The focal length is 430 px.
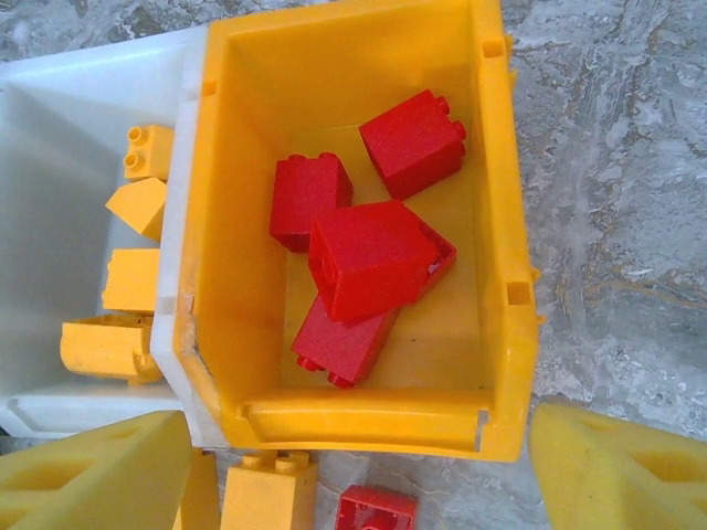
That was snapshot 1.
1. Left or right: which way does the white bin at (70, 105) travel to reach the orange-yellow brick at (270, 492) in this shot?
Right
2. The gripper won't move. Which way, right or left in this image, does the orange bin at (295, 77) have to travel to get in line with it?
Right
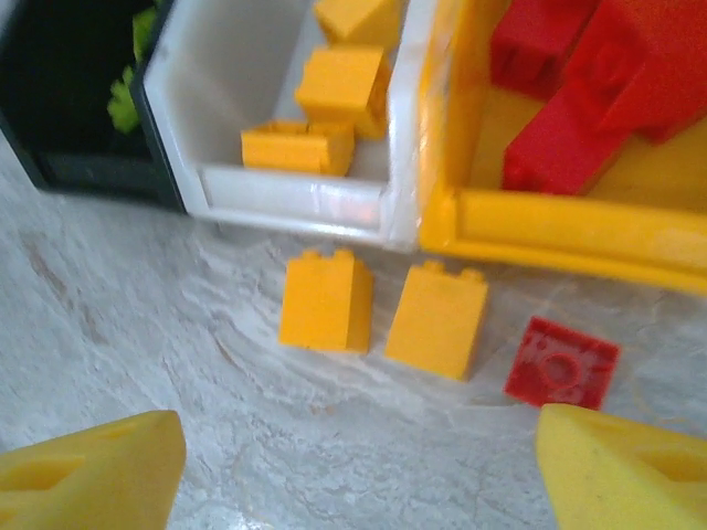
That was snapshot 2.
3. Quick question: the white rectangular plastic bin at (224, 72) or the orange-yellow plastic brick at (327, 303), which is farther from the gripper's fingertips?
The white rectangular plastic bin
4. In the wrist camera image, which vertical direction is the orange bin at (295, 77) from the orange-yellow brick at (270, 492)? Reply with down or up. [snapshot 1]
Up
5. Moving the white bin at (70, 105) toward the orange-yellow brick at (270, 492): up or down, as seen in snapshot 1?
Down
